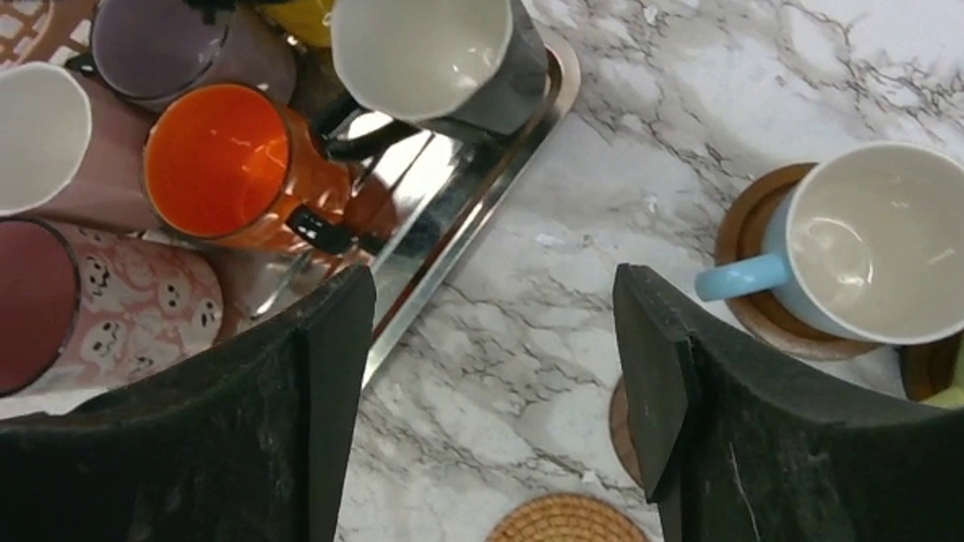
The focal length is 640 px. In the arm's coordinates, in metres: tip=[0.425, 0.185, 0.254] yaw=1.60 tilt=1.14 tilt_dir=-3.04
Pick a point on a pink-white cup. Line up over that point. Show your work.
Pink-white cup: at (103, 309)
Where the gripper would land: (569, 328)
Error right in the image ≈ -0.218 m
Error up in the image ≈ 0.008 m
Image right, in the arm's axes = (cos(yaw), sin(yaw)) = (cos(1.60), sin(1.60)) = (-0.029, 1.000)
Image up, in the arm's axes = (-sin(yaw), cos(yaw)) = (-1.000, -0.029)
Move = error right · image right + error up · image up = -0.218 · (-0.029, 1.000) + 0.008 · (-1.000, -0.029) = (-0.002, -0.218) m
New position = tip + move = (0.425, 0.185) + (-0.002, -0.218) = (0.423, -0.033) m
Length of the move = √((-0.002)² + (-0.218)²) = 0.218 m
Already lined up (within 0.02 m)? 0.218 ≥ 0.02, so no
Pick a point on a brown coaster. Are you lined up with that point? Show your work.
Brown coaster: at (568, 539)
Where the gripper would land: (569, 328)
Error right in the image ≈ -0.004 m
Error up in the image ≈ -0.114 m
Image right, in the arm's axes = (cos(yaw), sin(yaw)) = (cos(1.60), sin(1.60)) = (-0.029, 1.000)
Image up, in the arm's axes = (-sin(yaw), cos(yaw)) = (-1.000, -0.029)
Move = error right · image right + error up · image up = -0.004 · (-0.029, 1.000) + (-0.114) · (-1.000, -0.029) = (0.114, -0.001) m
New position = tip + move = (0.425, 0.185) + (0.114, -0.001) = (0.539, 0.184) m
Length of the move = √(0.114² + (-0.001)²) = 0.114 m
Lined up (within 0.02 m)? 0.114 ≥ 0.02, so no
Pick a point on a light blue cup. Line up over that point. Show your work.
Light blue cup: at (885, 247)
Where the gripper would land: (569, 328)
Error right in the image ≈ 0.166 m
Error up in the image ≈ 0.034 m
Image right, in the arm's axes = (cos(yaw), sin(yaw)) = (cos(1.60), sin(1.60)) = (-0.029, 1.000)
Image up, in the arm's axes = (-sin(yaw), cos(yaw)) = (-1.000, -0.029)
Move = error right · image right + error up · image up = 0.166 · (-0.029, 1.000) + 0.034 · (-1.000, -0.029) = (-0.039, 0.165) m
New position = tip + move = (0.425, 0.185) + (-0.039, 0.165) = (0.386, 0.350) m
Length of the move = √((-0.039)² + 0.165²) = 0.170 m
Already lined up (within 0.02 m)? 0.170 ≥ 0.02, so no
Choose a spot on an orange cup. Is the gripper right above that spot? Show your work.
Orange cup: at (239, 177)
Where the gripper would land: (569, 328)
Error right in the image ≈ -0.208 m
Error up in the image ≈ 0.099 m
Image right, in the arm's axes = (cos(yaw), sin(yaw)) = (cos(1.60), sin(1.60)) = (-0.029, 1.000)
Image up, in the arm's axes = (-sin(yaw), cos(yaw)) = (-1.000, -0.029)
Move = error right · image right + error up · image up = -0.208 · (-0.029, 1.000) + 0.099 · (-1.000, -0.029) = (-0.093, -0.211) m
New position = tip + move = (0.425, 0.185) + (-0.093, -0.211) = (0.332, -0.026) m
Length of the move = √((-0.093)² + (-0.211)²) = 0.231 m
Lined up (within 0.02 m)? 0.231 ≥ 0.02, so no
